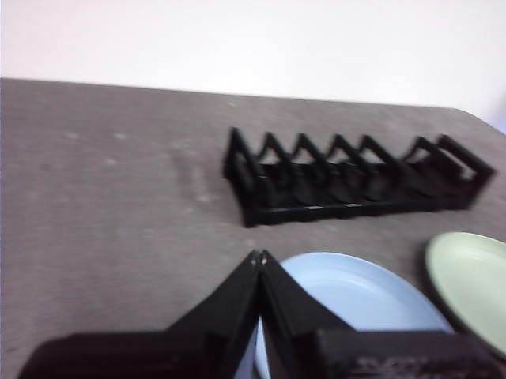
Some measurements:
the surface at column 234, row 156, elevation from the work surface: 3.8 centimetres
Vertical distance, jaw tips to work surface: 19.4 centimetres
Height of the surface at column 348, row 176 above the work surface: 3.6 centimetres
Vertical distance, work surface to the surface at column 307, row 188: 2.4 centimetres
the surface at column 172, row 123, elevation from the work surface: 0.0 centimetres
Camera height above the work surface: 29.2 centimetres
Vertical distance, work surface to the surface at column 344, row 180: 3.1 centimetres
